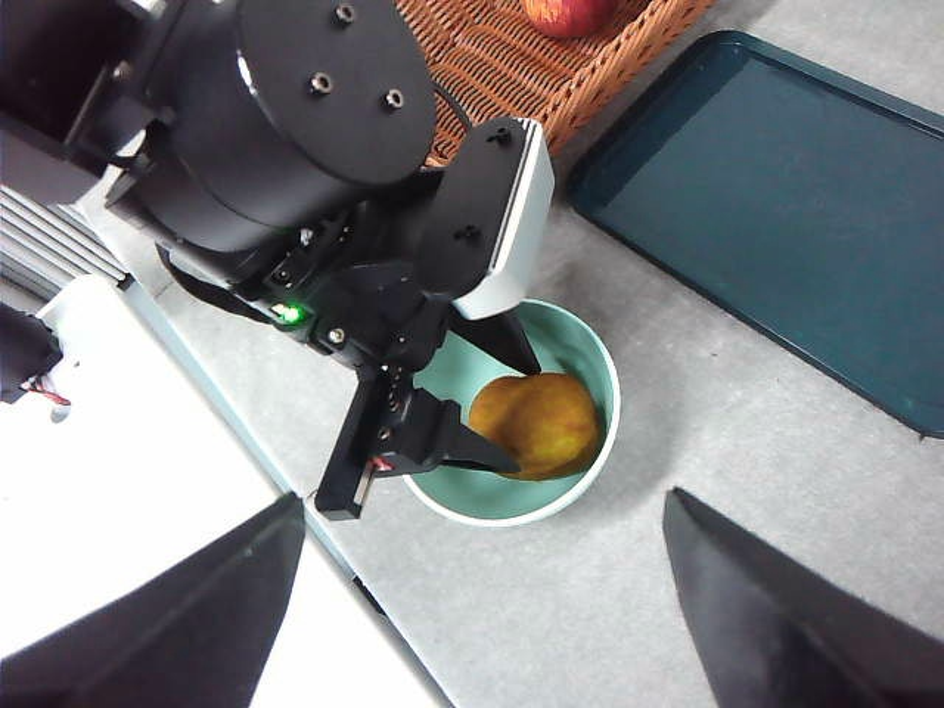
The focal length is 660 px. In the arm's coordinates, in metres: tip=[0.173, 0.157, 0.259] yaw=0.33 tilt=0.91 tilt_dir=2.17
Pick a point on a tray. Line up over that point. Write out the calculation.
Tray: pixel (783, 205)
Spot straight below the gripper: (640, 636)
Offset right in the image ≈ 0.106 m
Offset up in the image ≈ 0.226 m
Image right, in the arm's axes = (cos(yaw), sin(yaw)) = (cos(0.33), sin(0.33)) = (0.946, 0.324)
Image up, in the arm's axes = (-sin(yaw), cos(yaw)) = (-0.324, 0.946)
Move = offset right × image right + offset up × image up = 0.106 × (0.946, 0.324) + 0.226 × (-0.324, 0.946) = (0.027, 0.248) m
Target = tip + move = (0.173, 0.157) + (0.027, 0.248) = (0.200, 0.405) m
Distance to move = √(0.027² + 0.248²) = 0.249 m
Lined up already (within 0.02 m)? 0.249 ≥ 0.02, so no
